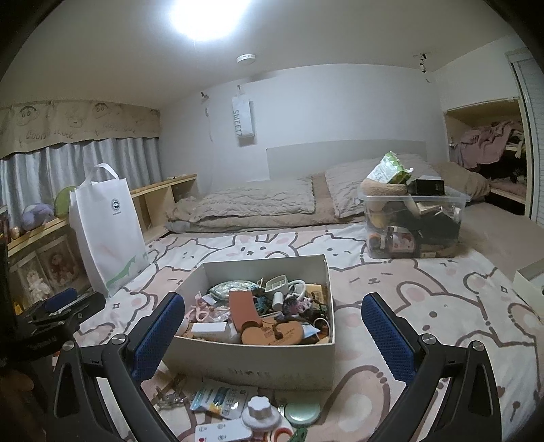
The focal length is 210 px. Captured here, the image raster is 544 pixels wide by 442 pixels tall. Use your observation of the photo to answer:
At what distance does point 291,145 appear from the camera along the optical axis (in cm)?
130.8

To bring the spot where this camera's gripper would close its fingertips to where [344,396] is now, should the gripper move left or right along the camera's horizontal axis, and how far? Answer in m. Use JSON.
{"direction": "right", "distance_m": 0.102}

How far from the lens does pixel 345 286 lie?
20.11 inches

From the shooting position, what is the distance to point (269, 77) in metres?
1.143

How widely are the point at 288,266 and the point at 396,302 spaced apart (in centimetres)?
27.1

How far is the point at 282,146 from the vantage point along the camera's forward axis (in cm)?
132.0

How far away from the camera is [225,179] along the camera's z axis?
1473 millimetres

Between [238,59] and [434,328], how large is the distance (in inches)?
54.96

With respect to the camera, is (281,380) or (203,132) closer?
(281,380)

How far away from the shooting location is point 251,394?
248 mm

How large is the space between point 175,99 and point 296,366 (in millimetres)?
1779

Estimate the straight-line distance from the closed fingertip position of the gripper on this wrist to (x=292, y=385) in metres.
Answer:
0.225

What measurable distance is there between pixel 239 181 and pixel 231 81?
0.763m

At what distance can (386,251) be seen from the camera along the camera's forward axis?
1.952ft

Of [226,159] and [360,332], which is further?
[226,159]

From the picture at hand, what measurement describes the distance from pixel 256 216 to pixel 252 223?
4.2 centimetres

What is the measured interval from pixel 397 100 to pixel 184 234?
5.383 feet

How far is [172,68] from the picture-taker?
0.807 metres

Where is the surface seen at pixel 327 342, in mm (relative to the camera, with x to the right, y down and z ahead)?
(82, 167, 285)

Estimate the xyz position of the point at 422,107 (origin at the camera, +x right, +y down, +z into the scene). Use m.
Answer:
(1.074, -0.917, 1.023)

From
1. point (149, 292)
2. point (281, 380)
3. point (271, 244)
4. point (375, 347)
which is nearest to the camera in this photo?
point (281, 380)

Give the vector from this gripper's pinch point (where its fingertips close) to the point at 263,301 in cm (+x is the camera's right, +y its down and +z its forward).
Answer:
(-2.2, 9.6, 27.2)

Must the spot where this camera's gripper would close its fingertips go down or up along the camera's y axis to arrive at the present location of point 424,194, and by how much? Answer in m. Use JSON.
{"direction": "up", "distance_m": 0.151}

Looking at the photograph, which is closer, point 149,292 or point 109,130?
point 149,292

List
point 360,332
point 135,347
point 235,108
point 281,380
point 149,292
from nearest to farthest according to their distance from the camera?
point 135,347
point 281,380
point 360,332
point 149,292
point 235,108

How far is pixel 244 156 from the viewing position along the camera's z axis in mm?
1389

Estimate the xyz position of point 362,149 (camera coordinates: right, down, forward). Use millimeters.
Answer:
(591, -564, 1227)
